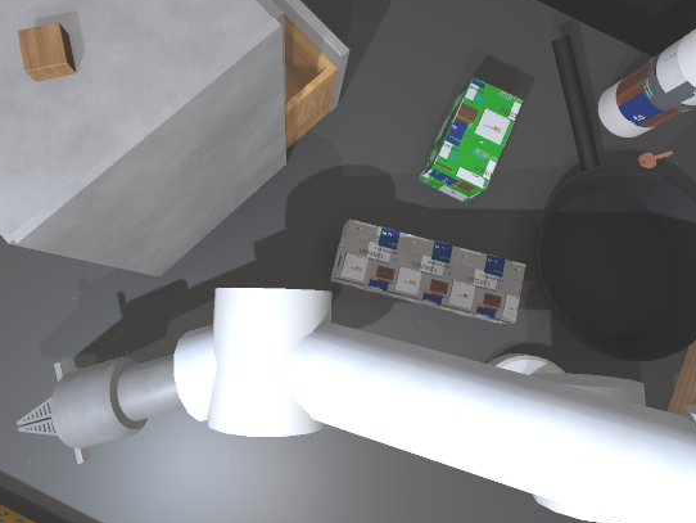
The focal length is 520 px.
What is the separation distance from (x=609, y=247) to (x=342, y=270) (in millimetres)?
364

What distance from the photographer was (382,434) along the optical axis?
1.290 ft

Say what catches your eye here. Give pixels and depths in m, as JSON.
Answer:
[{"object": "box", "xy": [428, 273], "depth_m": 0.592}, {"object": "block", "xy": [46, 52], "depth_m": 0.294}]

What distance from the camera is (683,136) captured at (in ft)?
2.373

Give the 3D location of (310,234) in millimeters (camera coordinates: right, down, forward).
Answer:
(-49, -35, 657)

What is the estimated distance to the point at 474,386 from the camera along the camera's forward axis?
376 mm

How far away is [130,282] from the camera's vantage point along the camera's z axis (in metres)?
0.629

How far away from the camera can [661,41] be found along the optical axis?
3.345 feet

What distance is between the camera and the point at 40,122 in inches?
12.00

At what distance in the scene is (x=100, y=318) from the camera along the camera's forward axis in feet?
2.040

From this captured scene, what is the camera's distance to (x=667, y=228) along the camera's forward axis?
0.703 m

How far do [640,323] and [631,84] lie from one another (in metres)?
0.300

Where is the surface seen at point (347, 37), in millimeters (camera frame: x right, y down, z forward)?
(-1, -303, 684)

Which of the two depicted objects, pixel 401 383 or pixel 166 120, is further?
pixel 401 383

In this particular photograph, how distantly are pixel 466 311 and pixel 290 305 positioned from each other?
256mm

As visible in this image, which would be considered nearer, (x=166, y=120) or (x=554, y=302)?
(x=166, y=120)

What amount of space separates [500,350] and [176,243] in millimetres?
411
